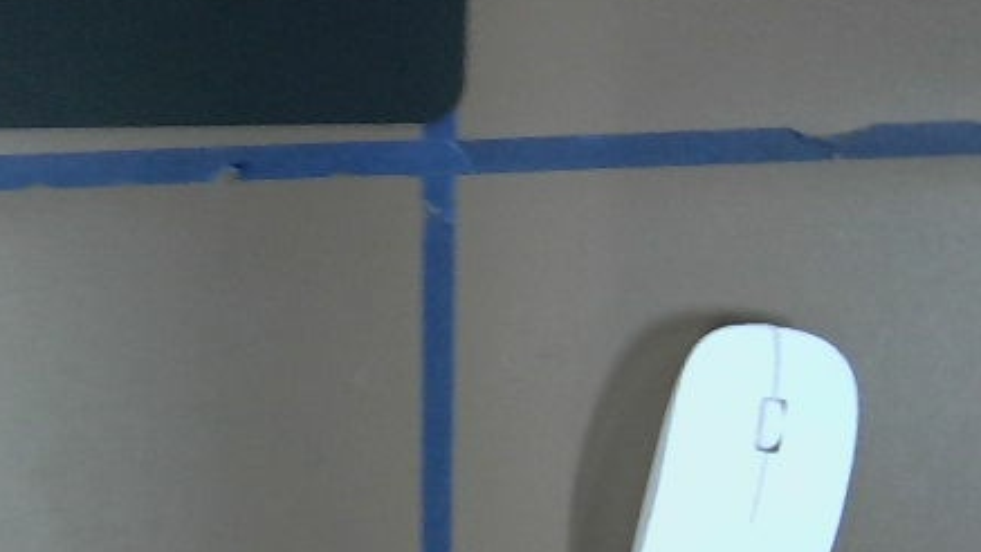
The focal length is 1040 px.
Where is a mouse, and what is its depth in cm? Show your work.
Location: (748, 481)
Edge pixels: (649, 476), (838, 523)
Span in pixels = √((838 - 649)² + (523 - 476)²) = 195 px
Actual span ≈ 6.0 cm
Depth = focal length × actual span / span in pixels = 1040 × 6.0 / 195 = 32.0 cm
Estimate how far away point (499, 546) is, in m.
0.34
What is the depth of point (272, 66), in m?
0.29
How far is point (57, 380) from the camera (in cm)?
31.4
